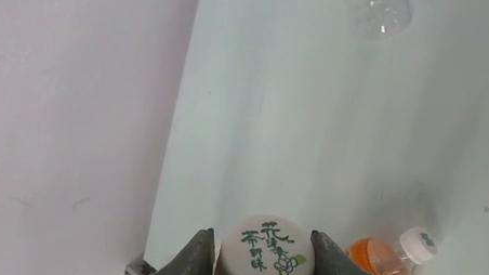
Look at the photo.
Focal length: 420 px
[request] How wide is the white cap at x=418, y=244, so I know how far to open the claw (mm)?
[reply] 28
[request] Give the depth of the orange bottle relative to the camera. Measure in mm.
[reply] 381
[request] Roughly how far is the white cap at x=418, y=244 from the orange bottle at x=391, y=263 in the actual scene (mm)?
[reply] 34
